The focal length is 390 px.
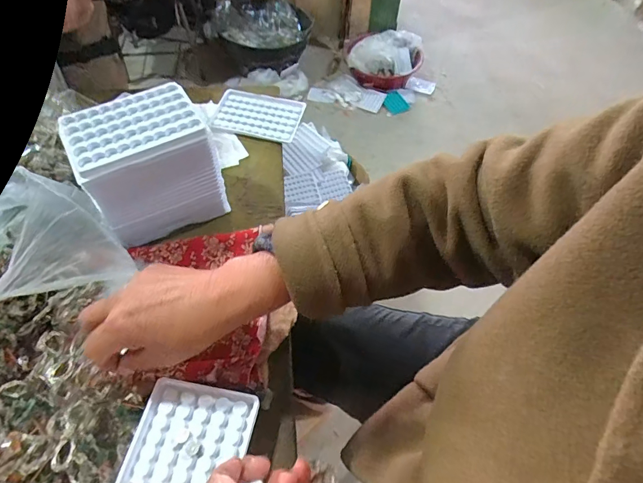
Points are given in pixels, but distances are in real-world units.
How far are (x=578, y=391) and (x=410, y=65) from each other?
1919 mm

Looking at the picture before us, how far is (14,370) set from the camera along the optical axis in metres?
0.356

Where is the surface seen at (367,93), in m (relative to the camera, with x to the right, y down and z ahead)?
(0.214, -0.690, 1.806)

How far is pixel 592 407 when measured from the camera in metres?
0.186

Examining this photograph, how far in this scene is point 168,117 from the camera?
388 mm

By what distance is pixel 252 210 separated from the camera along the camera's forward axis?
1.619 feet

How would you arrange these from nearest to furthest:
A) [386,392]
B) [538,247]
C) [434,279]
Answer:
[538,247] < [434,279] < [386,392]

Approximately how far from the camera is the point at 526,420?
210 millimetres

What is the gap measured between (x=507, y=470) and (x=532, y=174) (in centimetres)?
17.7

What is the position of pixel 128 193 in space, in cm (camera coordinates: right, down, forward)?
(-19.5, -4.8, 39.1)

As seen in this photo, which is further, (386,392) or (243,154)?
(243,154)

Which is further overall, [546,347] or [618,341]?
[546,347]

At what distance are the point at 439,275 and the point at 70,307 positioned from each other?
0.342 m

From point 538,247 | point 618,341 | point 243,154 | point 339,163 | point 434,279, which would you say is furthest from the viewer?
point 339,163

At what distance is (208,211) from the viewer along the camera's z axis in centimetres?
46.6

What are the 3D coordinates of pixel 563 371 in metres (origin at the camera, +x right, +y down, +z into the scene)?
(0.122, 0.065, 0.195)

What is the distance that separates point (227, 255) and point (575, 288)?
13.08 inches

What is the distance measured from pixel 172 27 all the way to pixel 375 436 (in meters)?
1.672

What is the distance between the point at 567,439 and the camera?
0.629ft

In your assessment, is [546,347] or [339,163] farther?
[339,163]

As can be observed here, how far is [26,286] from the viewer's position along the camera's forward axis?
35.3 centimetres

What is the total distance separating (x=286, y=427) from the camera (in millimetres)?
353

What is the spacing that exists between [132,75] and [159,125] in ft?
5.304
